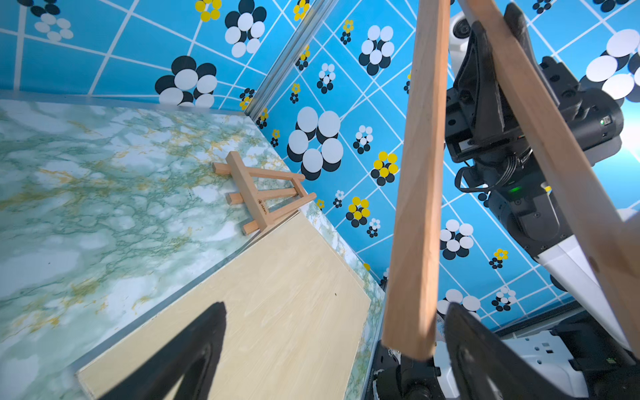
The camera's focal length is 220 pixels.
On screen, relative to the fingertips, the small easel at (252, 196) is higher.
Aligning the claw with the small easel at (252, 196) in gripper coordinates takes 17.3 centimetres to the left and 14.9 centimetres down.
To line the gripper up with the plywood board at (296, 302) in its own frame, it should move 6.9 centimetres to the left and 31.5 centimetres down.
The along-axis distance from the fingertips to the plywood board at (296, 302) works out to 24.8 centimetres.
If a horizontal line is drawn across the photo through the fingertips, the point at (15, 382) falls below it.
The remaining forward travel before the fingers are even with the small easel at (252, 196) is 37.0 centimetres.
